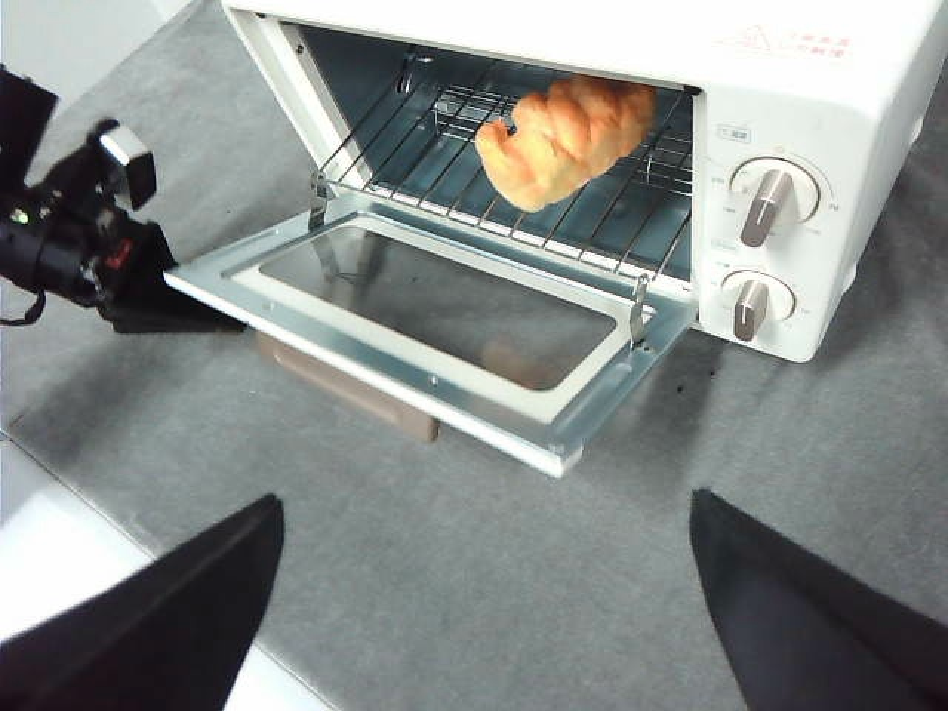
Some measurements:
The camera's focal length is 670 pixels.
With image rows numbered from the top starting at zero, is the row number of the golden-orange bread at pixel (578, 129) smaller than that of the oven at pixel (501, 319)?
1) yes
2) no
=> 1)
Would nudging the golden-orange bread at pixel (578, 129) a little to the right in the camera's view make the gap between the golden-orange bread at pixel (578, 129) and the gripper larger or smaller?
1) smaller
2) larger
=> 2)
